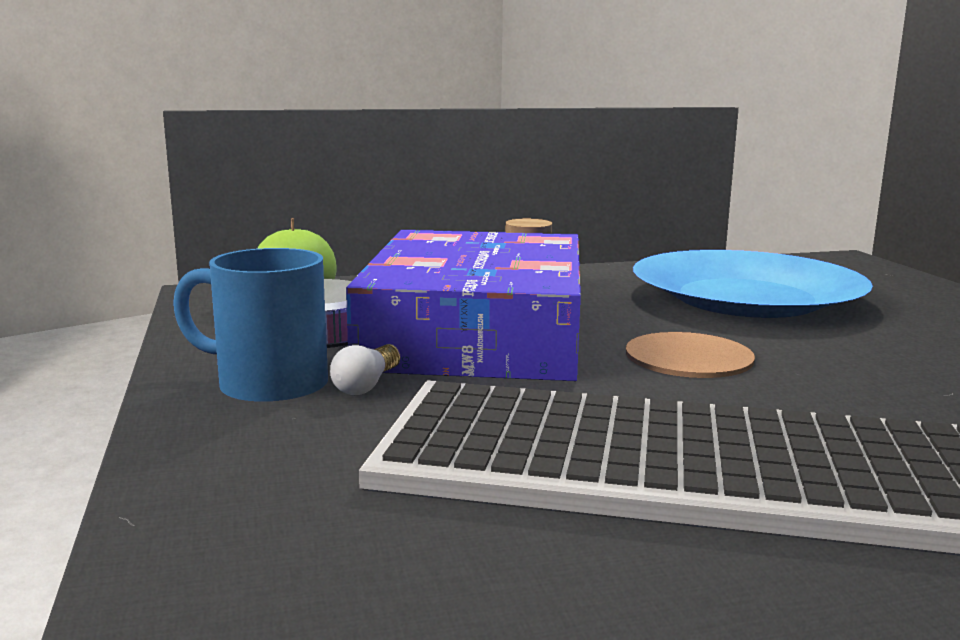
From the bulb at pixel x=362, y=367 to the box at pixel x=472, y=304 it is 8.8 centimeters.
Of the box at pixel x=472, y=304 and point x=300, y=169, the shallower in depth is the box at pixel x=472, y=304.
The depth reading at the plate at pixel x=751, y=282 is 86.6 centimeters.
